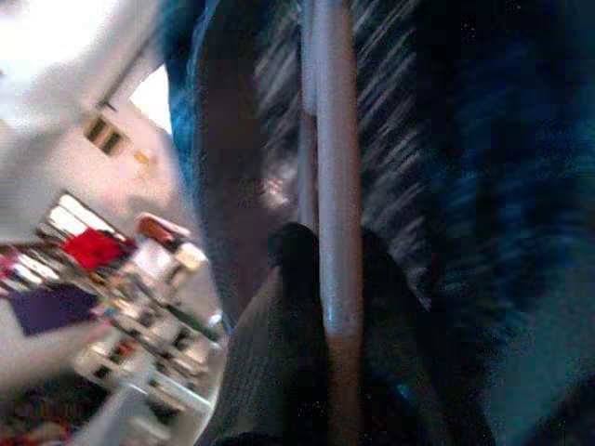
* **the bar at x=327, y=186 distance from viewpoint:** 66 mm
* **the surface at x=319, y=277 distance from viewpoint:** 70 mm
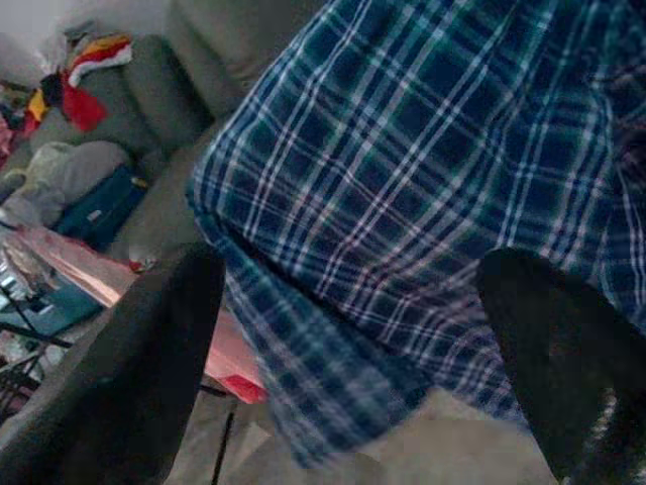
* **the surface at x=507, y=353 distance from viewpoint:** 87 mm
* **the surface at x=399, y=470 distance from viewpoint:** 826 mm
